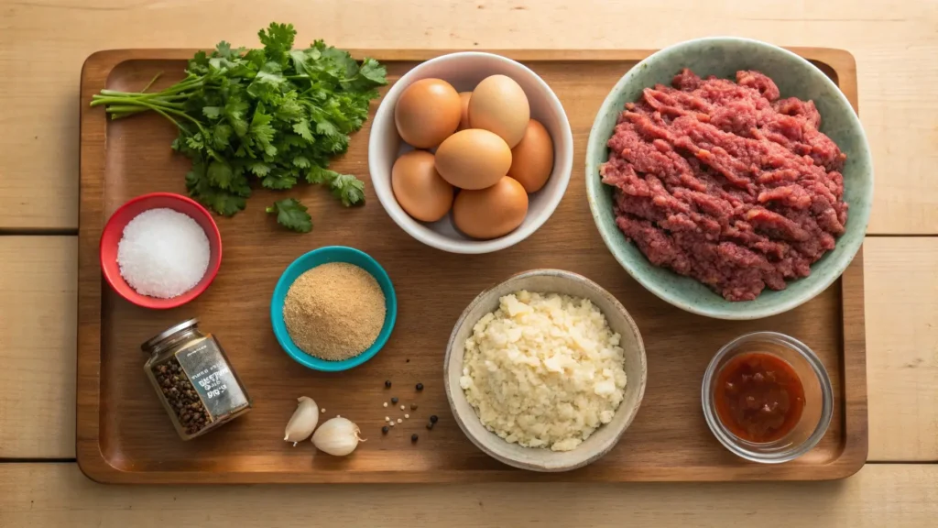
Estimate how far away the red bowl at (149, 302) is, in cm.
83.9
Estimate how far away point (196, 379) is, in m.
0.815
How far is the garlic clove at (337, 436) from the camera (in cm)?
82.9
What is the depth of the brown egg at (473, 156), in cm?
76.2
